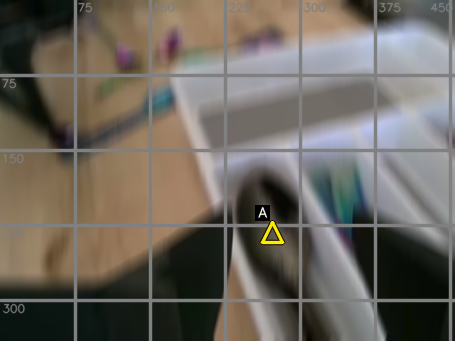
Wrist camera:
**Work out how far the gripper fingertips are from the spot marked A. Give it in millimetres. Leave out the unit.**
91

